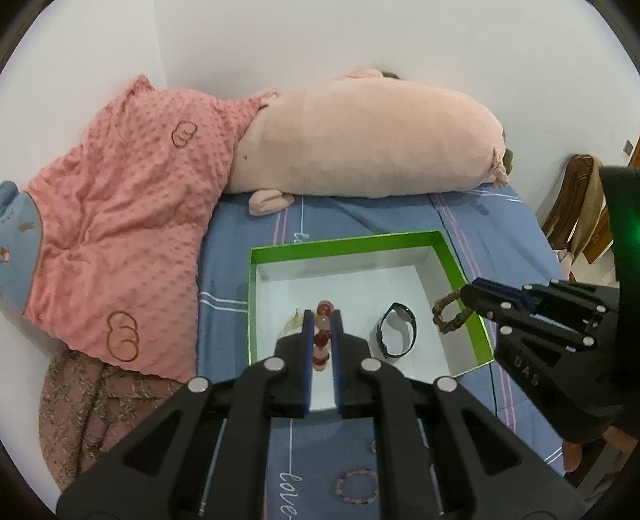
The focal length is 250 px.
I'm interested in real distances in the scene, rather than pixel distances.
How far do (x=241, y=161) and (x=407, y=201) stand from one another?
1.121 ft

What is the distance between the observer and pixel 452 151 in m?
0.395

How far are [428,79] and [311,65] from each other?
0.306 m

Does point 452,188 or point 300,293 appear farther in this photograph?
point 452,188

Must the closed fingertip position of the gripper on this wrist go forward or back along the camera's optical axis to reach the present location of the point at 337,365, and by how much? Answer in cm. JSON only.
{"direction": "back", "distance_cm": 4.5}

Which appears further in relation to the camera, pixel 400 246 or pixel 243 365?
pixel 400 246

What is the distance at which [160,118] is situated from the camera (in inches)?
12.11

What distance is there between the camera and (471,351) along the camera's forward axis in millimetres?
265

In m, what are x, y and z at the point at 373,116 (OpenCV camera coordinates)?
(0.095, -0.249, 0.385)

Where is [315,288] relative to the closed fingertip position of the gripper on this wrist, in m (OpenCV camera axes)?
(-0.006, 0.014, 0.230)

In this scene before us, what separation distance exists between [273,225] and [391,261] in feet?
0.713

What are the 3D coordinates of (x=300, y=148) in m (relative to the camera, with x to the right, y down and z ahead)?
(-0.035, -0.190, 0.406)

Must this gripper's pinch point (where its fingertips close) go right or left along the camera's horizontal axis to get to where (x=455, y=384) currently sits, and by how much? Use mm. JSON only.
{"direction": "right", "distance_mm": 45}

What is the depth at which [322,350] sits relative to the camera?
13.1cm

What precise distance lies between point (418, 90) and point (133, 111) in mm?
545

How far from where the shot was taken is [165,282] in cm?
27.3

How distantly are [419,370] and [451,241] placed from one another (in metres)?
0.255

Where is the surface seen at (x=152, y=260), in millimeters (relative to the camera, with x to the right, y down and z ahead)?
(-227, 7, 277)

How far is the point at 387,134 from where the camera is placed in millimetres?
387

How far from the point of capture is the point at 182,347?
25.7cm

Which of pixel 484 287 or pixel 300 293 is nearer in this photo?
pixel 484 287

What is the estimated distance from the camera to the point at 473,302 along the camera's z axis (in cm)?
15.1

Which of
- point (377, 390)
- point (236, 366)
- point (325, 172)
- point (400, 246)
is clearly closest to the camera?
point (377, 390)

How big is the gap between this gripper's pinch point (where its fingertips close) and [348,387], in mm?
60

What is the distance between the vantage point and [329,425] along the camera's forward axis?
24.7 cm

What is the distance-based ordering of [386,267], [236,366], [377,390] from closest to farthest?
[377,390] → [236,366] → [386,267]

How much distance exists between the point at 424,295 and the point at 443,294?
0.103 feet
